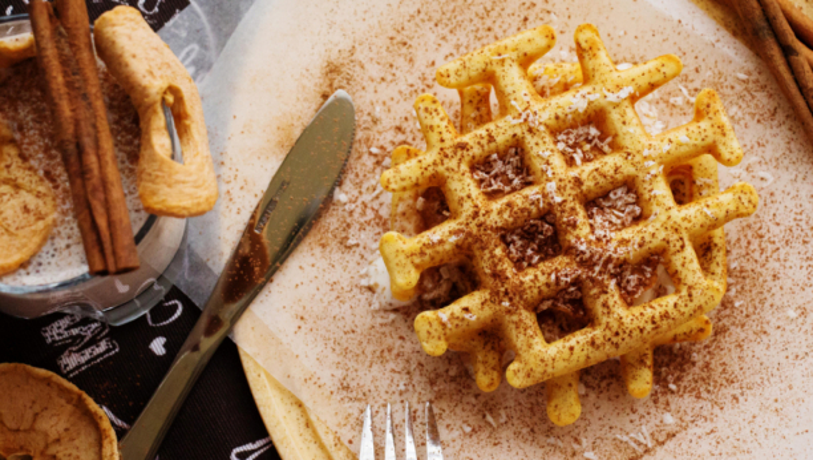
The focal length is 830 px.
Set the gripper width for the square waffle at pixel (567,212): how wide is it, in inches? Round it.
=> 5 in
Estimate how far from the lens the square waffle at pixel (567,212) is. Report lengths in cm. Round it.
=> 24 cm
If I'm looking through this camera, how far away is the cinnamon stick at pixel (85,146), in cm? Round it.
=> 24 cm
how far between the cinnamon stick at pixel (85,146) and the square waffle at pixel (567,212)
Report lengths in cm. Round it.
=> 14 cm
